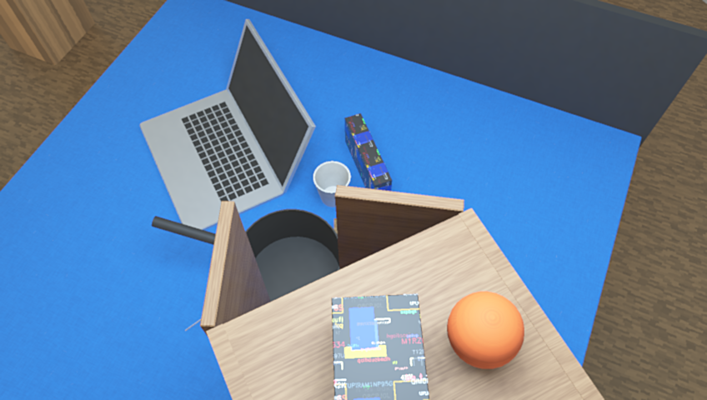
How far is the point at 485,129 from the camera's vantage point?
1.394m

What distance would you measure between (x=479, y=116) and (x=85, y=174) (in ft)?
3.021

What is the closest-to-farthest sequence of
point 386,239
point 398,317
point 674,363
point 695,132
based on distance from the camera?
1. point 398,317
2. point 386,239
3. point 674,363
4. point 695,132

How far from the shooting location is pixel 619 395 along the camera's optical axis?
1862mm

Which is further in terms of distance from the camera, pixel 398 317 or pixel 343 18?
pixel 343 18

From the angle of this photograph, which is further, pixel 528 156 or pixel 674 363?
pixel 674 363

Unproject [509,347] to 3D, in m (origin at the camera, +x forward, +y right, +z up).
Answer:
(0.493, 0.130, -0.123)

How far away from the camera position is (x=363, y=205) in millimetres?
640

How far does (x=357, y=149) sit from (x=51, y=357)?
28.63 inches

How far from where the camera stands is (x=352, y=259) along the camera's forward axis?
766 millimetres

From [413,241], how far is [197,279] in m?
0.725

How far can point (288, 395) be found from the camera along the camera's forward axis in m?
0.527

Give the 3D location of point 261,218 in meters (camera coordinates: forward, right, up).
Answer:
(1.148, -0.179, -0.036)

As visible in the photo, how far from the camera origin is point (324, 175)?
4.187ft

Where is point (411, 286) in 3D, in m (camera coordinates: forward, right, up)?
(0.578, 0.057, -0.084)

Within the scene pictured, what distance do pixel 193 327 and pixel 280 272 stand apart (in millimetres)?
200

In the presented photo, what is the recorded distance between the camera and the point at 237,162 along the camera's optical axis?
133.5cm

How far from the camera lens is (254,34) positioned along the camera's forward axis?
4.209ft

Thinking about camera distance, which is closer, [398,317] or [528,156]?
[398,317]

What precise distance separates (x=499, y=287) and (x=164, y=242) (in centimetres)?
86.4

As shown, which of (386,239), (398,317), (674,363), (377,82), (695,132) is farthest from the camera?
(695,132)

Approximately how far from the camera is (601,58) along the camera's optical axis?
4.103ft

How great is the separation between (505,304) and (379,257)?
14.0cm
